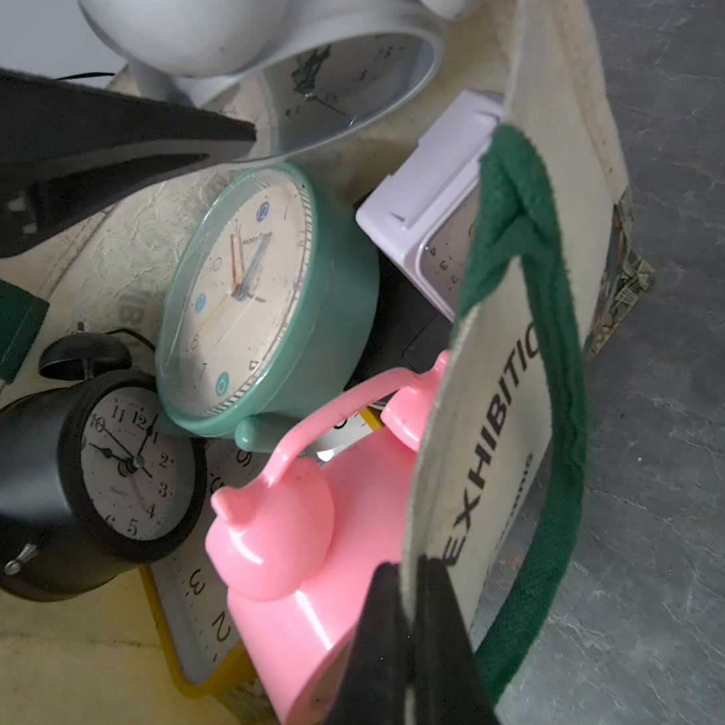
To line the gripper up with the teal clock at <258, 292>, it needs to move seven centimetres left.
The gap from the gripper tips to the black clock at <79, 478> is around sixteen centimetres.
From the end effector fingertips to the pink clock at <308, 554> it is four centimetres.
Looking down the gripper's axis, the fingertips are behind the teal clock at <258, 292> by twelve centimetres.
